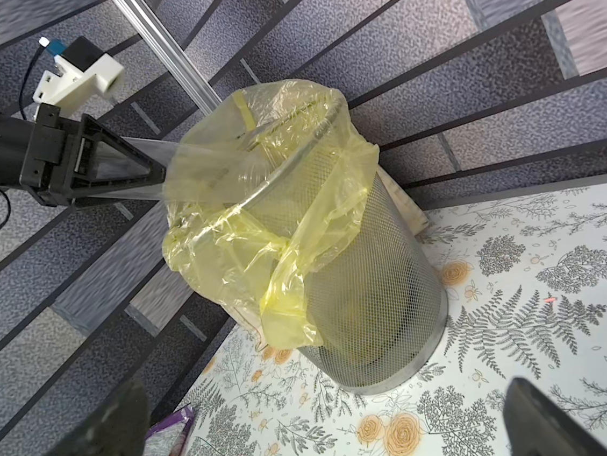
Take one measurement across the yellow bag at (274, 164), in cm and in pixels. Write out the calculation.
Actual size ≈ 27.9 cm
Edges: (229, 306), (302, 80)
Size in the image = √((302 - 229)² + (306 - 80)²) = 237 px
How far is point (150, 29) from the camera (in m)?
0.745
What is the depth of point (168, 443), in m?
0.551
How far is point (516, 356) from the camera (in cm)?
35.2
